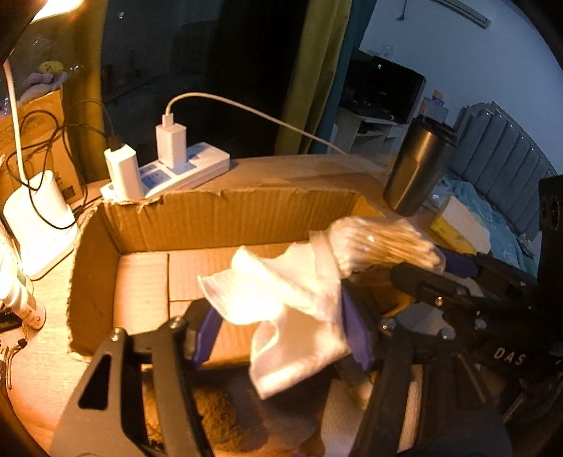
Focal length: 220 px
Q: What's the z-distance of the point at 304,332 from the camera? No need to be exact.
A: Roughly 4in
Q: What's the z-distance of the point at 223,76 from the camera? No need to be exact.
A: Roughly 23in
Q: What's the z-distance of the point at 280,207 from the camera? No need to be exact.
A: Roughly 8in
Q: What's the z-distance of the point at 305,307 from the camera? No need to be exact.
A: Roughly 4in
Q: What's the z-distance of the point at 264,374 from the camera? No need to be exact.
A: Roughly 4in
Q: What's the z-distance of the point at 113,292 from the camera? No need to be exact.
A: Roughly 6in
